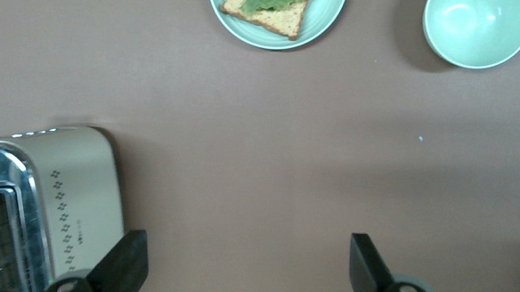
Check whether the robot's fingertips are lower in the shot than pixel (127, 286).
No.

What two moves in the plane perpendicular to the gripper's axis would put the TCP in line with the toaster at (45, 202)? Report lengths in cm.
24.3 cm to the left, then 4.8 cm down.

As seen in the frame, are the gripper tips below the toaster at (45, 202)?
Yes.

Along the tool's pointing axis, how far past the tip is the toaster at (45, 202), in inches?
Roughly 8.5 in.

